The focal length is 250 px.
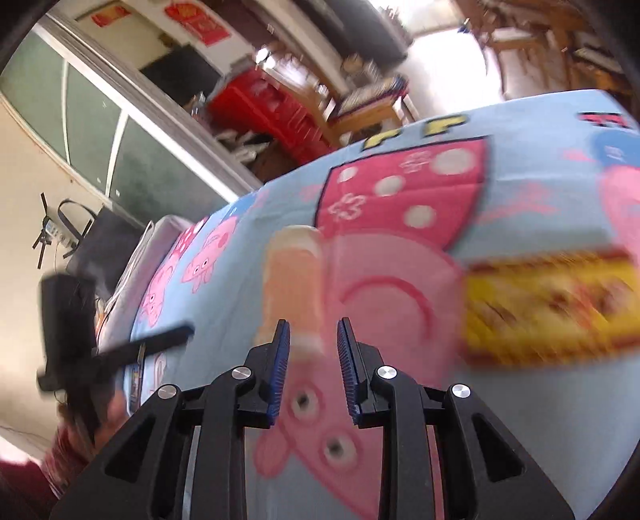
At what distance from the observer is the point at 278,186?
41.3cm

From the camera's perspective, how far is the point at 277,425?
178mm

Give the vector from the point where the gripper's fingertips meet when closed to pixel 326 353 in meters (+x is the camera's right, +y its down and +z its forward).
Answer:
(0.009, 0.030, 0.058)

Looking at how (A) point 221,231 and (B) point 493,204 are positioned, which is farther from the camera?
(A) point 221,231

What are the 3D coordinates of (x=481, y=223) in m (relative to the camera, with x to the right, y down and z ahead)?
(0.128, -0.035, 0.153)

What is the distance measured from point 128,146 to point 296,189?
49.1 cm

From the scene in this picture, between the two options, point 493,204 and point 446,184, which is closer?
point 493,204

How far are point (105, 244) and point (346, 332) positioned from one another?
3.482ft

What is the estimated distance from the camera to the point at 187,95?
3.684 ft

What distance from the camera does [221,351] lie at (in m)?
0.275

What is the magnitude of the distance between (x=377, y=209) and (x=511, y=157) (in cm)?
14.9

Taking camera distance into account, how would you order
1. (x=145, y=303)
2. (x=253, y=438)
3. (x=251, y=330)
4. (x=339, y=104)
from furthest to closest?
(x=339, y=104)
(x=145, y=303)
(x=251, y=330)
(x=253, y=438)

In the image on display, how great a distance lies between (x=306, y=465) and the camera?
144 mm

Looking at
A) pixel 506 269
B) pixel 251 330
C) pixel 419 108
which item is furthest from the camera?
pixel 419 108

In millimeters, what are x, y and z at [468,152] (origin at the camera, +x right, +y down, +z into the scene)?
(155, -117, 190)

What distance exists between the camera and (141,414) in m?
0.052

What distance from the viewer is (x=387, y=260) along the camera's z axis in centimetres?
19.5

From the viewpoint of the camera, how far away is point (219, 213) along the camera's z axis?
21.88 inches

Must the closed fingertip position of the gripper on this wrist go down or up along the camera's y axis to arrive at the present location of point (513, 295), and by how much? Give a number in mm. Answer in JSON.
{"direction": "up", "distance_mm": 20}

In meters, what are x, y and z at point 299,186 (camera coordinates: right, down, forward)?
(-0.021, -0.127, 0.363)

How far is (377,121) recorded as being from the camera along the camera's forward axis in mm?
959

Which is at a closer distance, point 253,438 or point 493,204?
point 493,204

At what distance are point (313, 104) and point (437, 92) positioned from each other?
1411 mm

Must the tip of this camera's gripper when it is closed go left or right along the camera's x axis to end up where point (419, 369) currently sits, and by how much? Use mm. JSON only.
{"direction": "right", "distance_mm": 66}

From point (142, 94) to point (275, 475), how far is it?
0.624m

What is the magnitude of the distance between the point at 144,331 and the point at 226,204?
38.7cm

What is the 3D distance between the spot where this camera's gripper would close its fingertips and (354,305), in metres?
0.073
